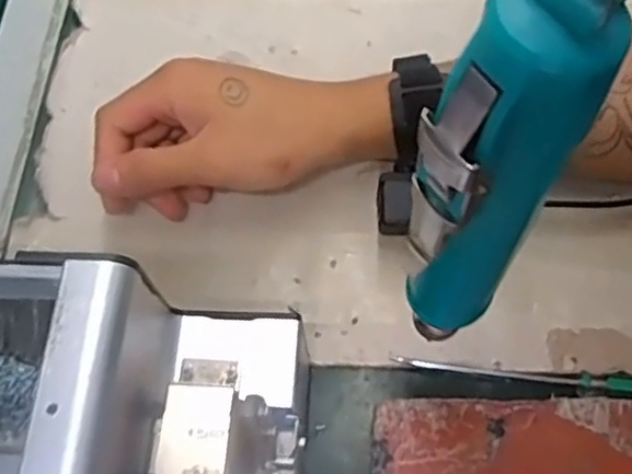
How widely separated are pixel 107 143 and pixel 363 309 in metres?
0.160

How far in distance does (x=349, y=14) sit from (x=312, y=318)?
0.205 meters

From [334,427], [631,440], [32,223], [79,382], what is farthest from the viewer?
[32,223]

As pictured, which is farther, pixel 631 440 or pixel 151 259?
pixel 151 259

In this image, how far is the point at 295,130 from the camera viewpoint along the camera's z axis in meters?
0.377

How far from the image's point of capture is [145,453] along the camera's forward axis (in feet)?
0.993

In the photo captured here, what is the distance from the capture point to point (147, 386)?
306mm

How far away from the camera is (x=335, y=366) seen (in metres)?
0.389

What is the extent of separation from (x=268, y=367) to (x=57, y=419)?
0.152 meters

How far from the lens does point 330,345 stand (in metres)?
0.394

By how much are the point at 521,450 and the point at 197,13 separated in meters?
0.334

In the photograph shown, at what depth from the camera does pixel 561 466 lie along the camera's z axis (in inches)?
12.78

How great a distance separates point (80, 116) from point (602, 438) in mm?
341

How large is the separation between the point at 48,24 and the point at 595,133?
34.6cm

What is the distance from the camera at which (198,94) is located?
14.78 inches

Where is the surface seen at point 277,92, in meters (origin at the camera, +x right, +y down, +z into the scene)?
(-0.020, -0.076, 0.385)

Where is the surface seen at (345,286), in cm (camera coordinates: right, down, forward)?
(1.7, 2.7, 40.7)

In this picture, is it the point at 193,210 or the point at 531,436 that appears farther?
the point at 193,210

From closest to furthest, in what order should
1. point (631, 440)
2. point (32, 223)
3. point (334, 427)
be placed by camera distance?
point (631, 440) → point (334, 427) → point (32, 223)

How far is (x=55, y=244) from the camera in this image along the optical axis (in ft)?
1.391

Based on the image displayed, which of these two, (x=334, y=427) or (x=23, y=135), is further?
(x=23, y=135)

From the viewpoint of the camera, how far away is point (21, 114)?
457mm

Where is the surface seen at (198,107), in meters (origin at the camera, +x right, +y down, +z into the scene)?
(-0.059, -0.065, 0.376)
